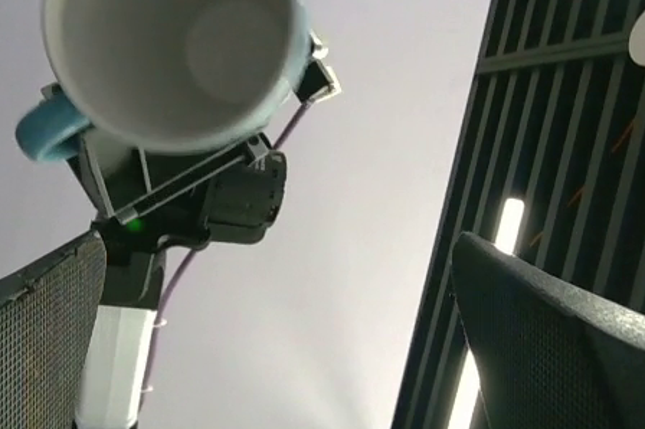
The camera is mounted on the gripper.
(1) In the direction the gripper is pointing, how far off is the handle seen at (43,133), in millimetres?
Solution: Approximately 62 mm
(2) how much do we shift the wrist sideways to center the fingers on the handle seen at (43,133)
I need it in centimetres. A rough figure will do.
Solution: Left 8 cm
